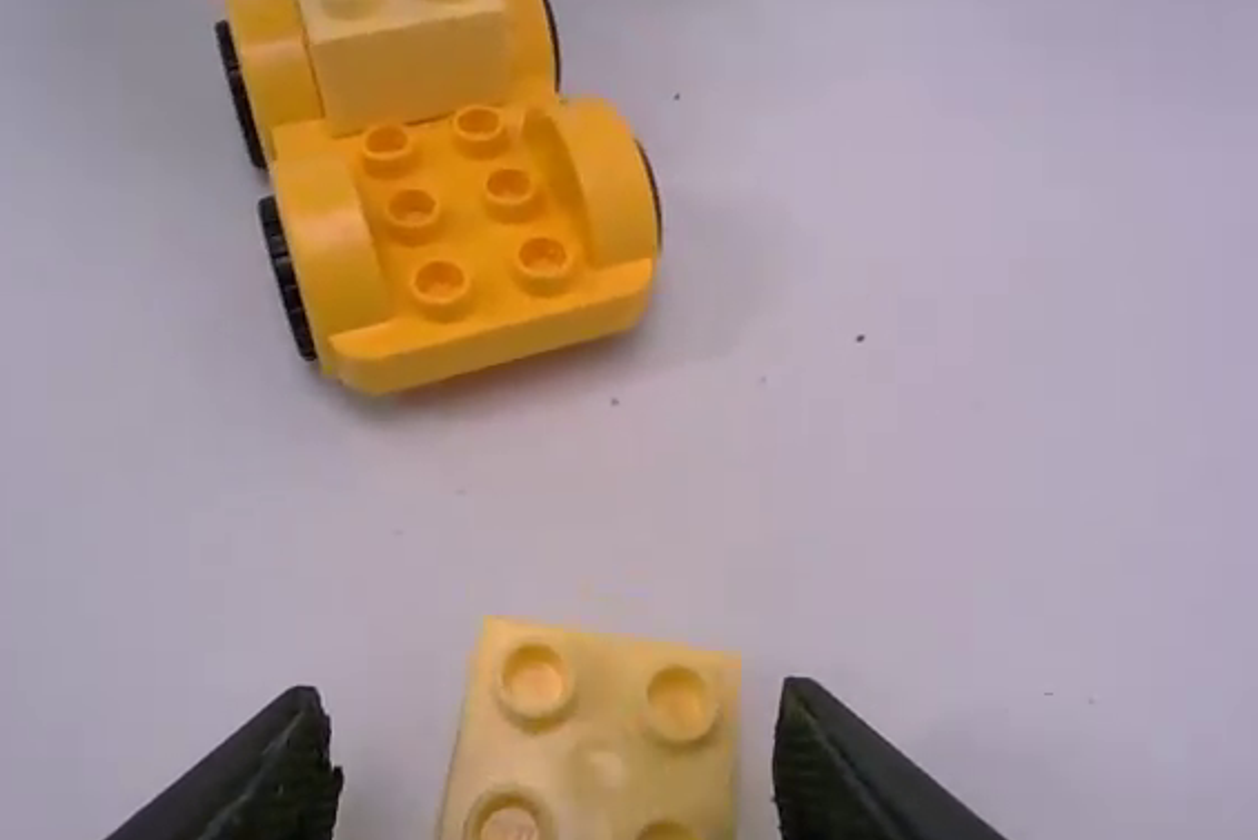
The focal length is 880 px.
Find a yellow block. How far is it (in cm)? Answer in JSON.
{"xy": [493, 232], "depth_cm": 13.7}
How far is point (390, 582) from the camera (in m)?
0.127
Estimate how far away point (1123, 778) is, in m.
0.115
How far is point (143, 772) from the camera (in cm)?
11.1
